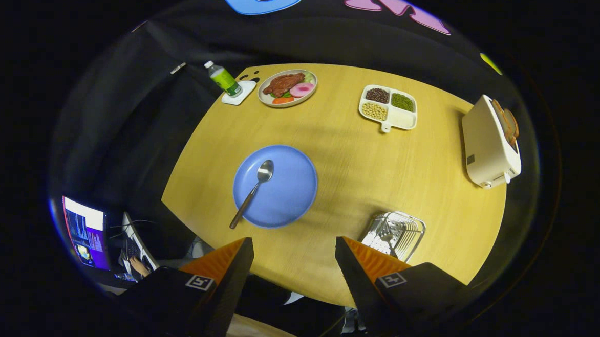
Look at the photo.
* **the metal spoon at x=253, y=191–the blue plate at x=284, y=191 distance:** 7.1cm
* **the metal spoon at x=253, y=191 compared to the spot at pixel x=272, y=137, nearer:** the metal spoon at x=253, y=191
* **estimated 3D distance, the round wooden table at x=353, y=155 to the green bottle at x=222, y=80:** 51.6cm
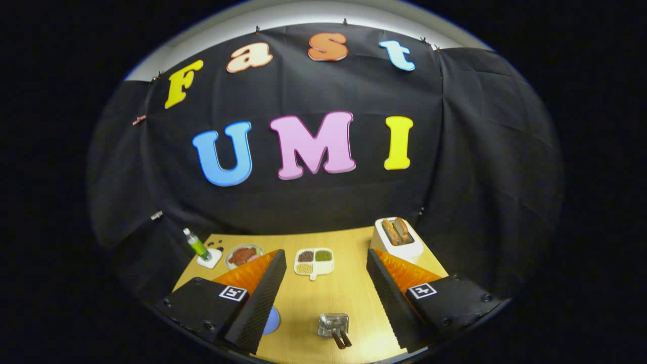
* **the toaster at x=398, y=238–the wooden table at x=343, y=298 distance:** 28.8cm
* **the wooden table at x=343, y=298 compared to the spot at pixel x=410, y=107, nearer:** the wooden table at x=343, y=298
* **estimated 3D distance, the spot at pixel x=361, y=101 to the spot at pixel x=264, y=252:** 89.7cm
